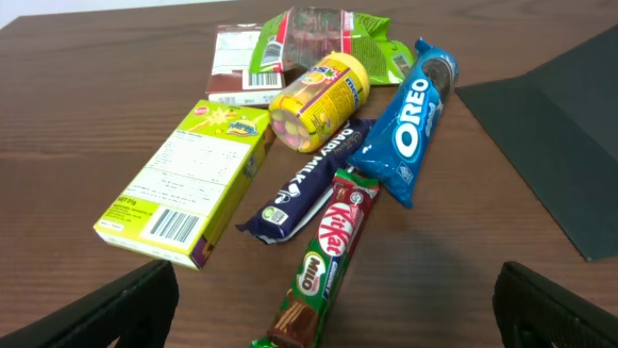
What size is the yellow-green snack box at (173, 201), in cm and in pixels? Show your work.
Actual size ≈ 14.6 cm
Edges: (143, 254), (229, 105)
Apparent size = √((229 - 143)² + (254 - 105)²) = 172 px
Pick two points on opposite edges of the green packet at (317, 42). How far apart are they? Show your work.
Actual size ≈ 16.9 cm
Edges: (259, 37), (409, 52)
Apparent size = √((409 - 259)² + (52 - 37)²) = 151 px
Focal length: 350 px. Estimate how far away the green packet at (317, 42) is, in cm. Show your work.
Depth = focal length · actual size / apparent size = 350 · 16.9 / 151 = 39.2 cm
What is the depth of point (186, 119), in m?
0.31
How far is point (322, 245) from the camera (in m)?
0.22
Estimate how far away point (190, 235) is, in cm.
23.1
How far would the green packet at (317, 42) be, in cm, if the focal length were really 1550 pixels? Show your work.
Depth = focal length · actual size / apparent size = 1550 · 16.9 / 151 = 173.5 cm
